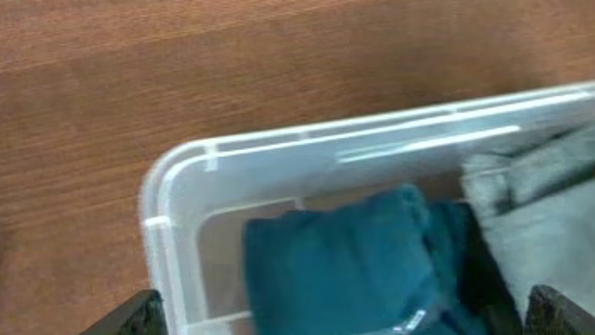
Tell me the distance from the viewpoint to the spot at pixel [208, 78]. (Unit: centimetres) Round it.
40 centimetres.
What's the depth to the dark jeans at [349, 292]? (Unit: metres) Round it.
0.30 metres.
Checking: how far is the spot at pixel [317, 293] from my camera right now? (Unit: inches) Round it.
12 inches.
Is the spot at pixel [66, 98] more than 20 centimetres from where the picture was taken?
Yes.
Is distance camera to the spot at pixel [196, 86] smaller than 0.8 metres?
Yes.
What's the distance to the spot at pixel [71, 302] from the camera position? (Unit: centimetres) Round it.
36 centimetres.
